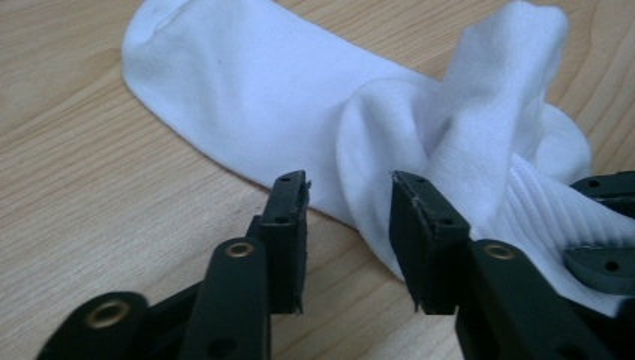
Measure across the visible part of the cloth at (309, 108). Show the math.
Actual size ~ 18.3 cm
Edge pixels: (123, 73), (588, 162)
Size in pixels = sqrt((588 - 123)**2 + (162 - 73)**2) = 473 px
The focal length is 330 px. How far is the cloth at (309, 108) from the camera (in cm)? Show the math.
Distance from the camera = focal length * actual size / size in pixels = 330 * 18.3 / 473 = 12.8 cm
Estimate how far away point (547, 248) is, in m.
0.097
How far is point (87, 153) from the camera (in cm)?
11.9
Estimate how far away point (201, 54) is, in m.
0.130
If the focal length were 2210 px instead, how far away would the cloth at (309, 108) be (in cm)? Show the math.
Distance from the camera = focal length * actual size / size in pixels = 2210 * 18.3 / 473 = 85.5 cm
